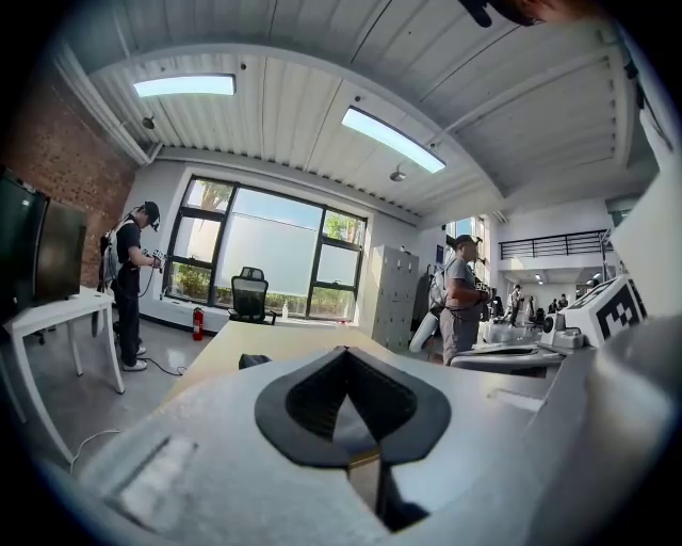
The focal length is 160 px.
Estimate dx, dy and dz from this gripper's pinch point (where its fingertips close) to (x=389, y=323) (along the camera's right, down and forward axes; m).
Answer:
(0.751, 0.889, 2.427)

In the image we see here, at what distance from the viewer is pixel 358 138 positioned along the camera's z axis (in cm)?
165.8

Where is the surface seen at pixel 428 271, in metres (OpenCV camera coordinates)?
(1.856, 0.095, 3.272)

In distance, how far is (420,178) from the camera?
7.178ft

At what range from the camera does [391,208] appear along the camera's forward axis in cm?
311.3

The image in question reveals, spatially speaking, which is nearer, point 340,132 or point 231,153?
point 340,132

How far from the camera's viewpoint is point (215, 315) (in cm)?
195.3

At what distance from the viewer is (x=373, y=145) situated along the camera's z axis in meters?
1.74

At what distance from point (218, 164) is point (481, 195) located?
427.6cm

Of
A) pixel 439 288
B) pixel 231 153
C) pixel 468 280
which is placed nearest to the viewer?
pixel 468 280

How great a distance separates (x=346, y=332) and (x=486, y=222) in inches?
300.53

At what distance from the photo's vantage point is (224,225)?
2.26 metres

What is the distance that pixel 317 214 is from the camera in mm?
2958

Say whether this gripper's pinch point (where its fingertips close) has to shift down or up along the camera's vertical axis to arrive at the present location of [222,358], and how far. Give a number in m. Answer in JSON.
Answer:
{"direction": "down", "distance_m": 0.315}

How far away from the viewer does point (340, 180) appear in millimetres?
2640

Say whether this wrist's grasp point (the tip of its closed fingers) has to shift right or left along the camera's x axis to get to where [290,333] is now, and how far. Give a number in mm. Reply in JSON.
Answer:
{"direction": "left", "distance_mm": 360}

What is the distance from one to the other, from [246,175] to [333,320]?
295.4 centimetres

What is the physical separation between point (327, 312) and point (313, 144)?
9.048 feet

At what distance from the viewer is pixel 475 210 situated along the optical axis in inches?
84.68

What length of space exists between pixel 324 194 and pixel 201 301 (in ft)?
9.12

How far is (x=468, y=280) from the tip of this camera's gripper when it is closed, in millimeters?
1421

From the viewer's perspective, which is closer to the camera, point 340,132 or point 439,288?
point 439,288

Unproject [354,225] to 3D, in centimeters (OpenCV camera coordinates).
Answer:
(21.7, -85.7, 324.7)

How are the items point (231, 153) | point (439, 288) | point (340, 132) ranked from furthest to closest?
point (231, 153) → point (340, 132) → point (439, 288)

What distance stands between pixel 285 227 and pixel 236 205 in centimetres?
96.7

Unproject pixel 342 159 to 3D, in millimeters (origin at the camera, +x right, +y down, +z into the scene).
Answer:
(-17, -1571, 2092)

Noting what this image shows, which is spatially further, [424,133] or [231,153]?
[231,153]
